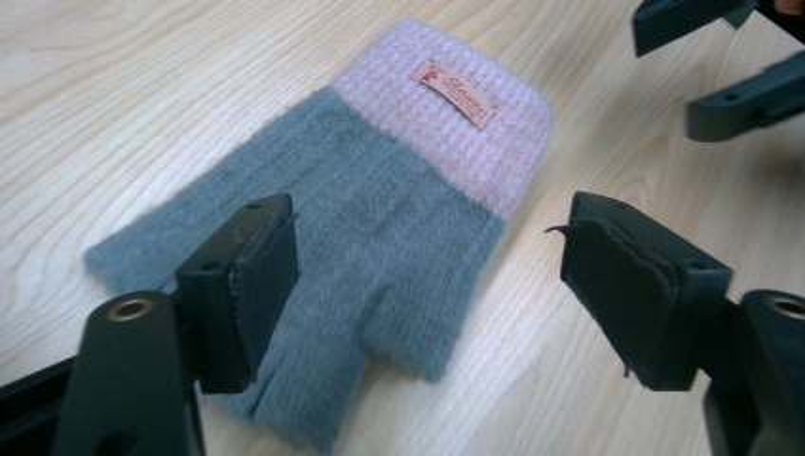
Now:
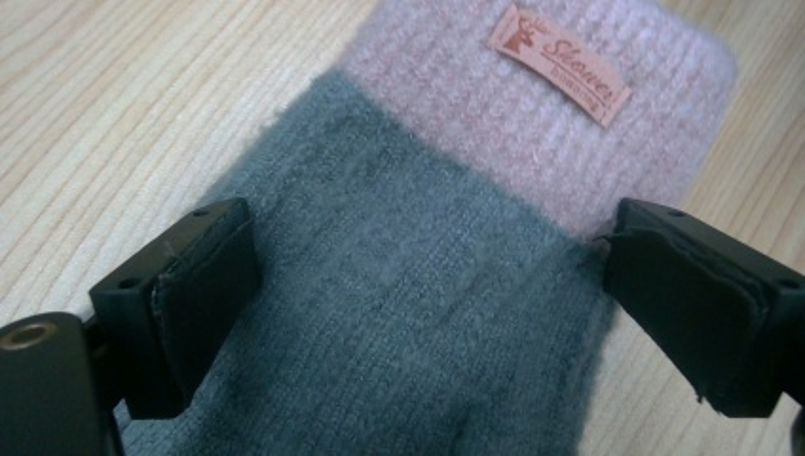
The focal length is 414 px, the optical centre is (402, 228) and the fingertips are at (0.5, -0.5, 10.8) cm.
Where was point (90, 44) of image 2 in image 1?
[155, 57]
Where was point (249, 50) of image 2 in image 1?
[266, 78]
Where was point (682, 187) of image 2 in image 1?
[526, 168]
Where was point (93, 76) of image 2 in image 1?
[154, 78]
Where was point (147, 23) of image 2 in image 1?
[197, 51]
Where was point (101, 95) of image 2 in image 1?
[159, 90]
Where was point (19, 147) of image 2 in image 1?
[95, 114]
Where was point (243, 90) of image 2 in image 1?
[260, 102]
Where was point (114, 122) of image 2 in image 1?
[166, 108]
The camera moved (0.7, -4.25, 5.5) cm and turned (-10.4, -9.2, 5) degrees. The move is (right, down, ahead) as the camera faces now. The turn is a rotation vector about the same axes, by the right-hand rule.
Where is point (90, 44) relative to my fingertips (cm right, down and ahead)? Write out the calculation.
Same point in image 1: (155, 57)
Lens distortion: small
Corrected for the turn = (155, 57) rotated by (10.4, 9.2, -5) degrees = (204, 1)
Shift in x = 204 - 90 = 114 px
Pixels from centre = 204 - 402 = -198 px
Depth = (focal length × move right - pixels from centre × move ahead) / shift = (414 × 0.7 - (-198) × 5.5) / 114 = (289.8 - (-1089)) / 114 = 1378.8 / 114 = 12.1 cm
Right of the camera ≈ -9.3 cm
Down from the camera ≈ -5.4 cm
Offset = (right, down, depth) - fingertips = (-9.3, -5.4, 12.1) - (0.5, -0.5, 10.8) = (-9.8, -4.9, 1.3) cm
Would closing now pinch that exact spot? no
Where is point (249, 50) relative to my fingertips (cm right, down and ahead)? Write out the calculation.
Same point in image 1: (266, 78)
Lens distortion: small
Corrected for the turn = (266, 78) rotated by (10.4, 9.2, -5) degrees = (312, 5)
Shift in x = 312 - 249 = 63 px
Pixels from centre = 312 - 402 = -90 px
Depth = (focal length × move right - pixels from centre × move ahead) / shift = (414 × 0.7 - (-90) × 5.5) / 63 = (289.8 - (-495)) / 63 = 784.8 / 63 = 12.5 cm
Right of the camera = (x - centre x) × depth / focal length = (249 - 402) × 12.5 / 414 = -4.6 cm
Down from the camera = (y - centre y) × depth / focal length = (50 - 228) × 12.5 / 414 = -5.4 cm
Offset = (right, down, depth) - fingertips = (-4.6, -5.4, 12.5) - (0.5, -0.5, 10.8) = (-5.1, -4.9, 1.7) cm
Would closing now pinch that exact spot? no
